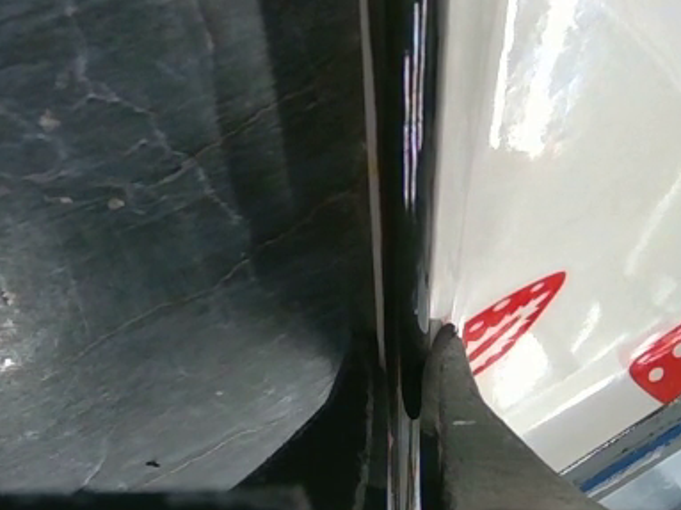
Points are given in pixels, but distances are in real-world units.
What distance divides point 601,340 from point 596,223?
0.067 meters

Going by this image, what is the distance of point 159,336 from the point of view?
115 mm

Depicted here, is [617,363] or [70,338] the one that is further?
[617,363]

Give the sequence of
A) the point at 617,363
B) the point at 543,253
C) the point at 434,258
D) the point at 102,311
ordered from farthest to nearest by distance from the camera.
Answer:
the point at 617,363 → the point at 543,253 → the point at 434,258 → the point at 102,311

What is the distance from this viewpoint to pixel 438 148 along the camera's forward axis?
4.36 inches

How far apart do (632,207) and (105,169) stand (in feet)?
0.374

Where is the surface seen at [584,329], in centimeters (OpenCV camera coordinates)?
(6.5, 2.0, 19.9)

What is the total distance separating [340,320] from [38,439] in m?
0.051

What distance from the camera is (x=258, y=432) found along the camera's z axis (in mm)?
156

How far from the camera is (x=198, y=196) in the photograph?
9.7 centimetres

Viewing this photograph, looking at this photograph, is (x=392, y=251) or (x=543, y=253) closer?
(x=392, y=251)

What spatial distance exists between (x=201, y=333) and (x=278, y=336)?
0.016 meters

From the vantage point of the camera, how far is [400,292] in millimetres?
123

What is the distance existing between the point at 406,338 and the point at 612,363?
13.3 cm

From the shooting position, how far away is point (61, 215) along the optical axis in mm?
89

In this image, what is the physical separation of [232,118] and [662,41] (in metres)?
0.074

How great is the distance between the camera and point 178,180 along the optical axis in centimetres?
9.3

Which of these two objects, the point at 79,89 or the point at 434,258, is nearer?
the point at 79,89

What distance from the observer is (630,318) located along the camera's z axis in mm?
213

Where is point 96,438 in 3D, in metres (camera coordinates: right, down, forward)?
(-0.039, 0.029, 0.127)

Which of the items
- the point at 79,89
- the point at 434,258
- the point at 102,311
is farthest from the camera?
the point at 434,258

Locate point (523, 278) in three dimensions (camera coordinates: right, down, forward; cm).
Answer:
(3.8, 0.5, 15.8)

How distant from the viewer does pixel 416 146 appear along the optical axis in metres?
0.106
